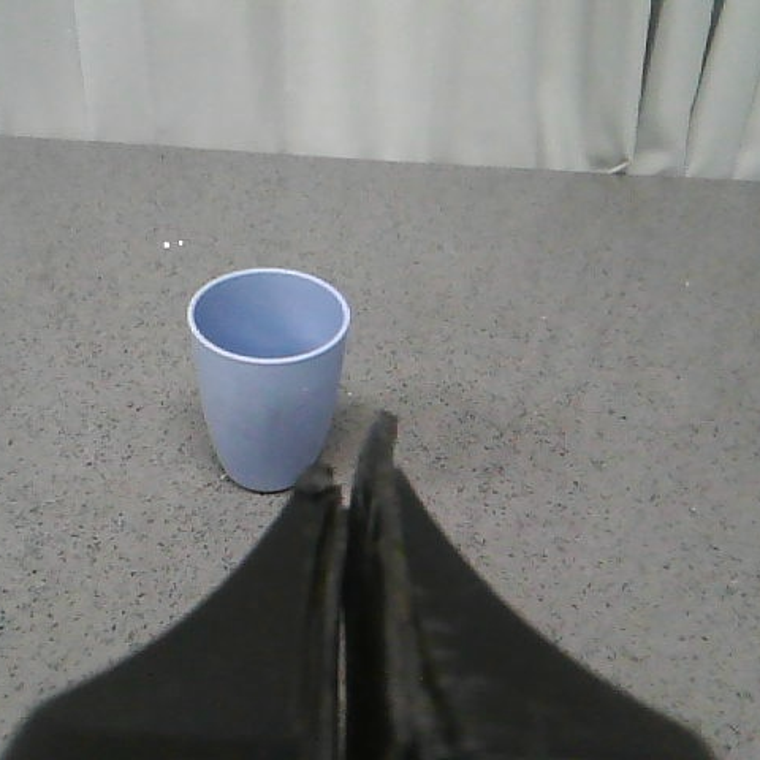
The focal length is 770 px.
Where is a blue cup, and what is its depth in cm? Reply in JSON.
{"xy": [269, 328], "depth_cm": 42.9}
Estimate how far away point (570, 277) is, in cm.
62.2
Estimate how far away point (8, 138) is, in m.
0.747
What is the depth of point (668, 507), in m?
0.437
